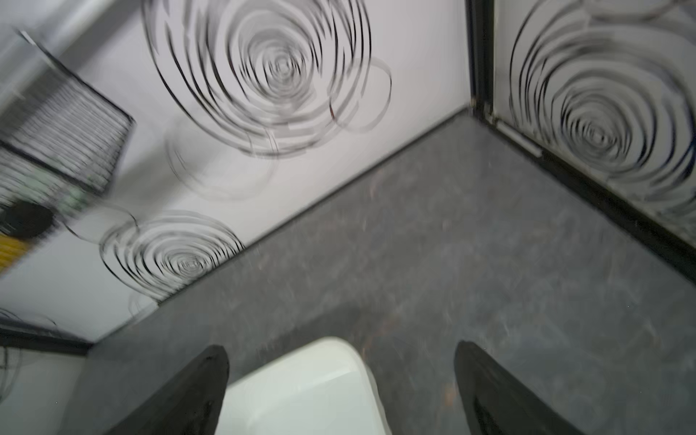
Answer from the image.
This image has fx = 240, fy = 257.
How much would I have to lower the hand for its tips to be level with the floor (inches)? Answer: The tips are 10.1 in up.
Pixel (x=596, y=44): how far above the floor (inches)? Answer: Its height is 4.7 in.
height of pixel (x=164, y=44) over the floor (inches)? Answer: It's 13.3 in up.
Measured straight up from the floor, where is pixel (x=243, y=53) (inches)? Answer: Its height is 10.9 in.
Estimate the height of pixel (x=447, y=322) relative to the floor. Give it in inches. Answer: Its height is 0.0 in.
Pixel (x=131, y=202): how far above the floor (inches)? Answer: Its height is 8.1 in.
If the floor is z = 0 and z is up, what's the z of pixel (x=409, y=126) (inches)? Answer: Its height is 0.7 in.
